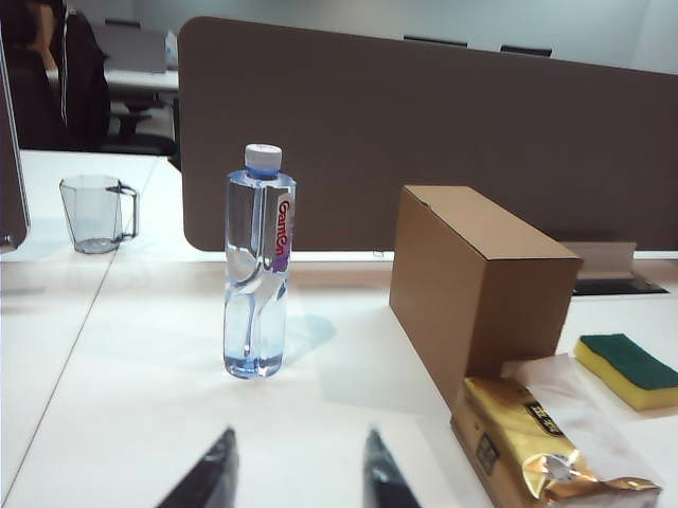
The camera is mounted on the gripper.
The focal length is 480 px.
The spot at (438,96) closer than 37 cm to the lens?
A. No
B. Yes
A. No
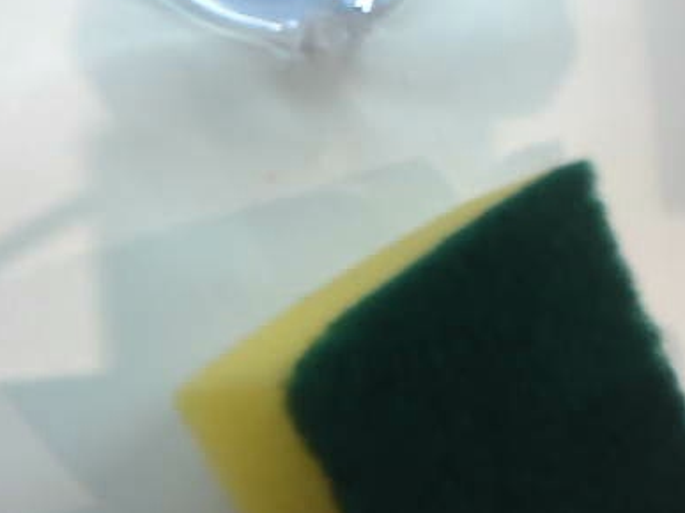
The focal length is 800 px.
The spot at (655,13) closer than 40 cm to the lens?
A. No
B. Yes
B. Yes
